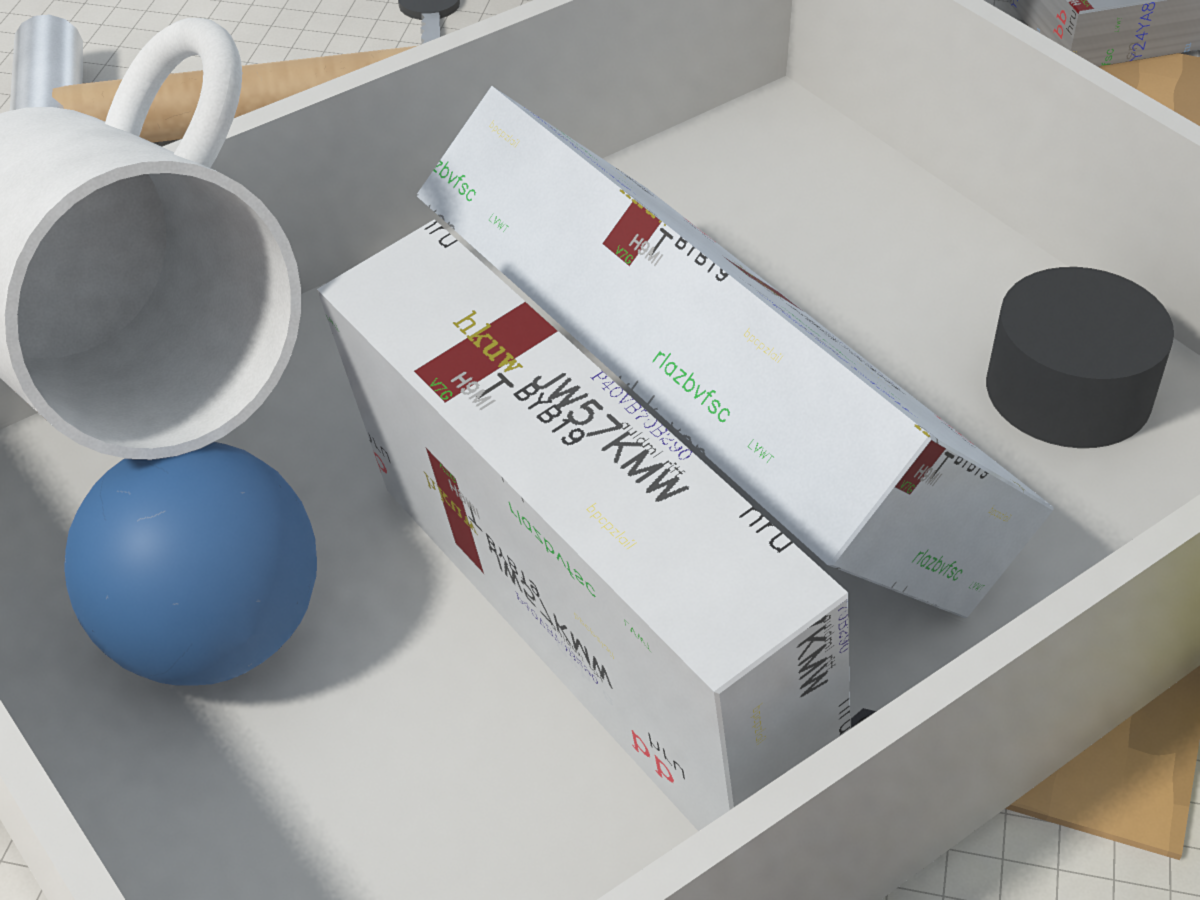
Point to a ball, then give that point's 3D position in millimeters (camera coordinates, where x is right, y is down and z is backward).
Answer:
[191, 564], at (-104, 29, -441)

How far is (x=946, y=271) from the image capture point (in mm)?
610

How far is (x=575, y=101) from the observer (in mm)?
631

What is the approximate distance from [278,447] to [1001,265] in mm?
259

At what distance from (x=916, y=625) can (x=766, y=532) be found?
0.117 m

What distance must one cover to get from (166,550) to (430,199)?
14.8 cm

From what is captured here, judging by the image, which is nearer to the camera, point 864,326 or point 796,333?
point 796,333

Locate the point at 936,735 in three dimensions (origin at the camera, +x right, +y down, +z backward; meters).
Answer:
(0.077, 0.065, -0.398)

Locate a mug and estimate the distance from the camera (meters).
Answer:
[141, 265], 0.532 meters

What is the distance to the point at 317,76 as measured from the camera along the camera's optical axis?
2.183ft

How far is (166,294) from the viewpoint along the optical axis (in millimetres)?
528

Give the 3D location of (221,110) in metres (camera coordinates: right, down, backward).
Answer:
(-0.097, -0.087, -0.448)

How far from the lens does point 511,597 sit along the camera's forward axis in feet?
1.574

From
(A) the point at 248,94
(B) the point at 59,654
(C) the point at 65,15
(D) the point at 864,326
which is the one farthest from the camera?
(C) the point at 65,15

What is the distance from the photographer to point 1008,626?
0.407m

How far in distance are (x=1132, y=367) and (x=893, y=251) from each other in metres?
0.114

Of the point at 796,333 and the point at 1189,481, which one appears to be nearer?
the point at 796,333

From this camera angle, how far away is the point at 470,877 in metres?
0.442

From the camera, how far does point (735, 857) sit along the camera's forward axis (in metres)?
0.367
